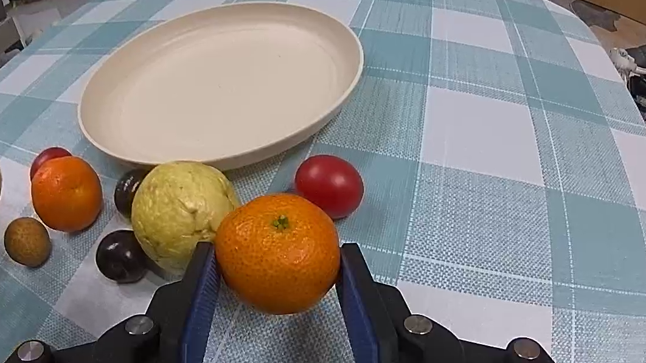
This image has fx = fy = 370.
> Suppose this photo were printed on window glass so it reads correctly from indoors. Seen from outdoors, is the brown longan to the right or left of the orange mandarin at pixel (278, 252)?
Right.
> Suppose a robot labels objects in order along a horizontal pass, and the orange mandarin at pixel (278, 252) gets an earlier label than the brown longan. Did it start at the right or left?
Right.
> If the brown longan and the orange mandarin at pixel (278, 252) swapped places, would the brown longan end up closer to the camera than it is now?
Yes.
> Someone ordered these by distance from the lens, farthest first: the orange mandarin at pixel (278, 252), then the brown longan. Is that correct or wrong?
Wrong.
